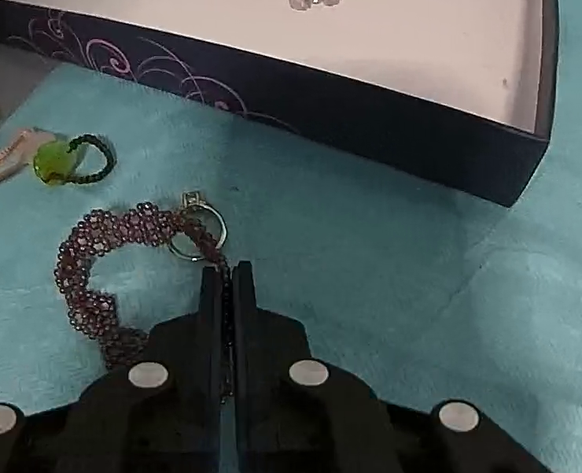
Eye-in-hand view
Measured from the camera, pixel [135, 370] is 3.1 inches away.
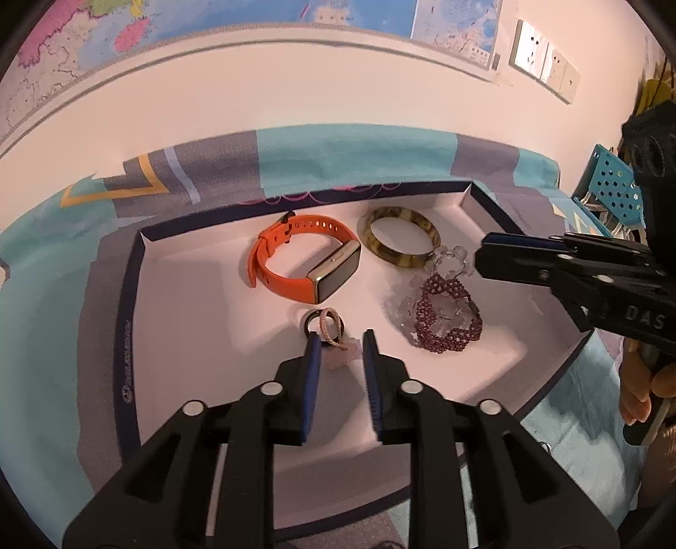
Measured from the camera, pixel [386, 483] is 3.7 inches away.
